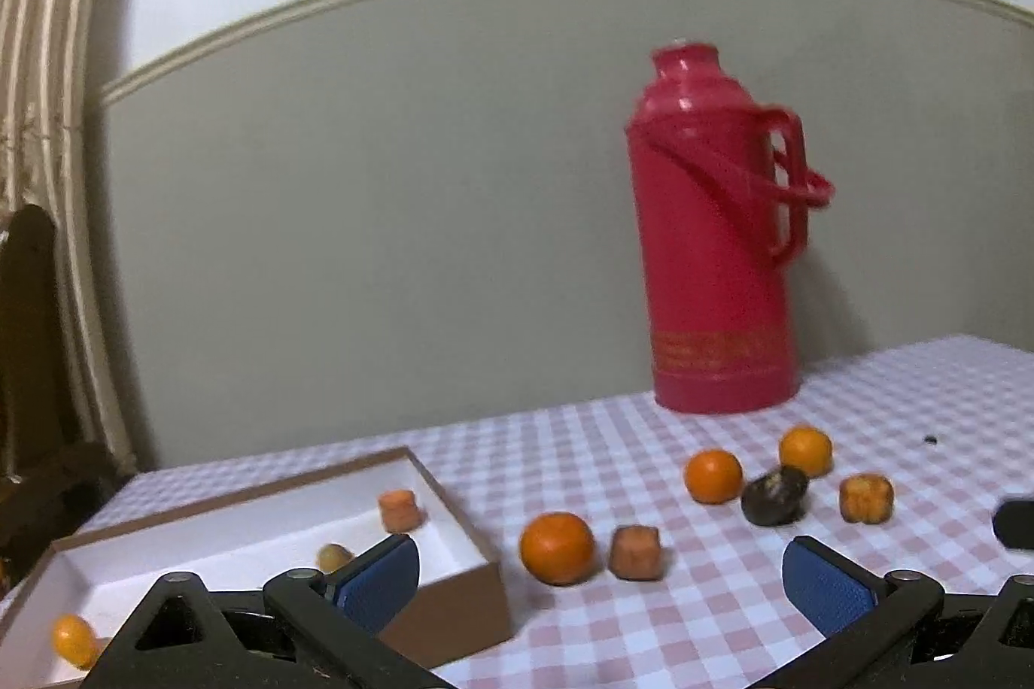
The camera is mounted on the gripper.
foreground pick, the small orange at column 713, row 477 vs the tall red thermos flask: the small orange
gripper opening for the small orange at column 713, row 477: 0.039 metres
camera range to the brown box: 0.364 metres
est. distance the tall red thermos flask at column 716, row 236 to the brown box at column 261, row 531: 0.450 metres
